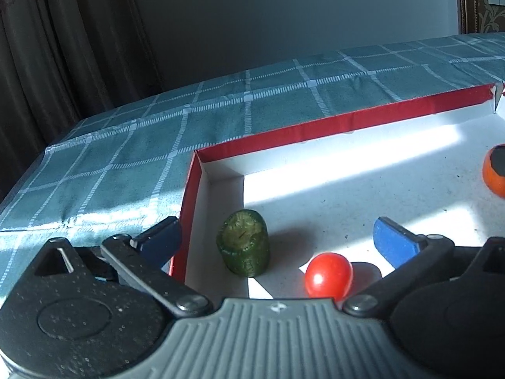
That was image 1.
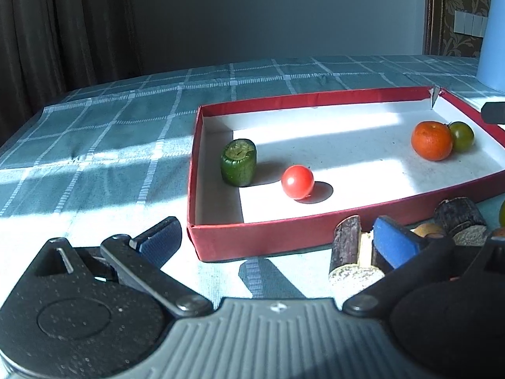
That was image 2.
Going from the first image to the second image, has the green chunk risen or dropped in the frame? risen
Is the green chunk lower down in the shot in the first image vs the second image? yes
